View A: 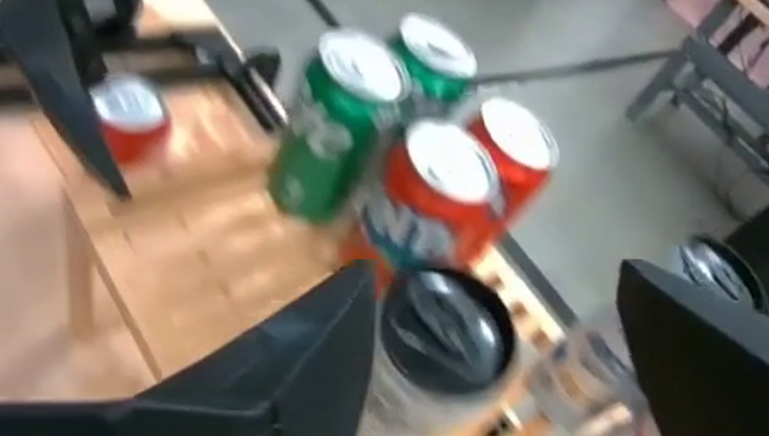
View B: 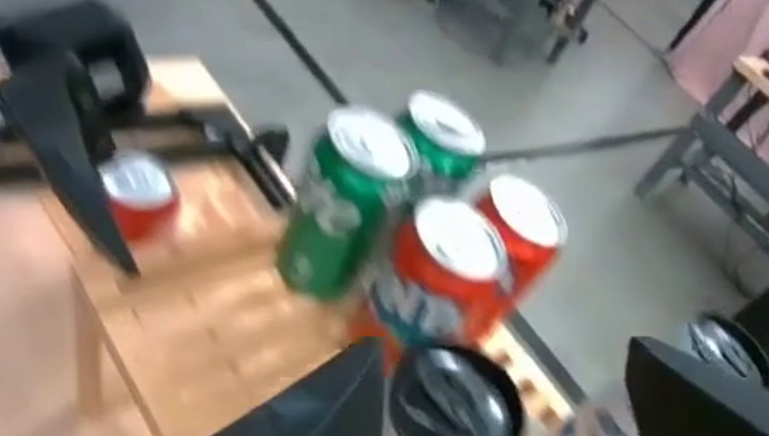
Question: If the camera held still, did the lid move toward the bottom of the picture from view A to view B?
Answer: Yes.

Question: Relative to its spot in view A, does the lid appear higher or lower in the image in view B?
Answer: Lower.

